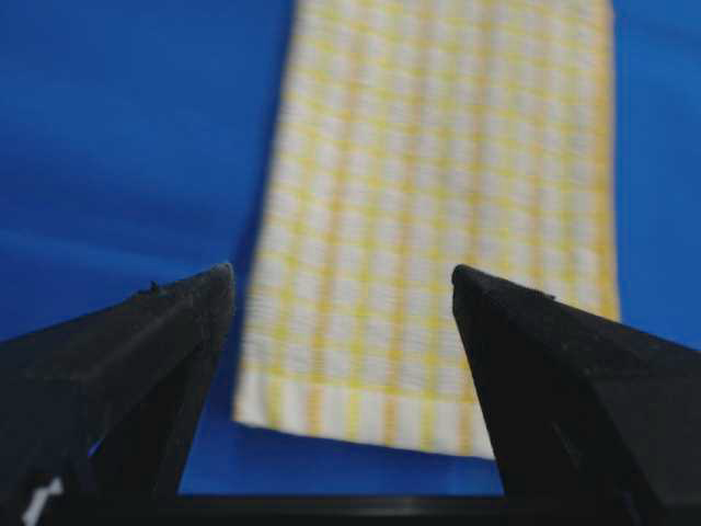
The distance between the camera and the spot at x=641, y=449 comes out to 88 mm.
The distance between the camera and the spot at x=408, y=308 comes out to 252 mm.
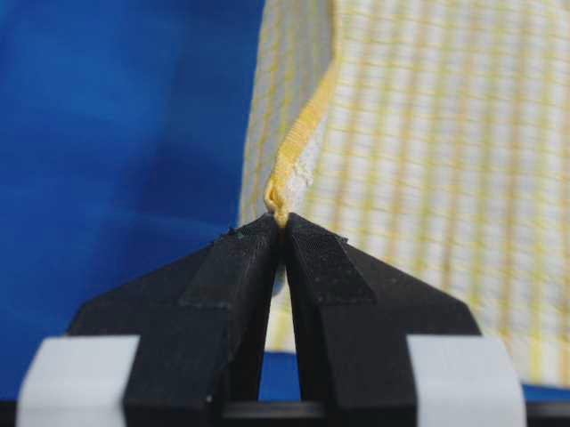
The distance between the camera and the spot at x=207, y=55 comes out to 285 mm.
The distance between the camera and the spot at x=81, y=295 comes out to 242 mm.
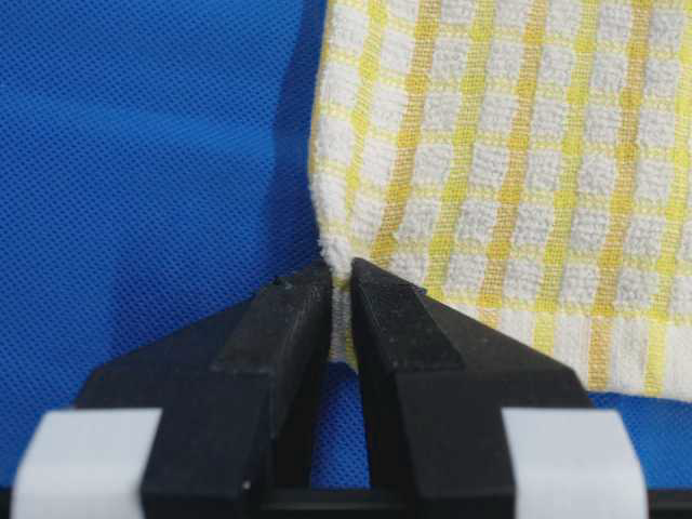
The distance between the camera and the spot at x=668, y=337 comes out to 158 mm.
The distance between the camera and the spot at x=564, y=344 comes out to 157 mm.
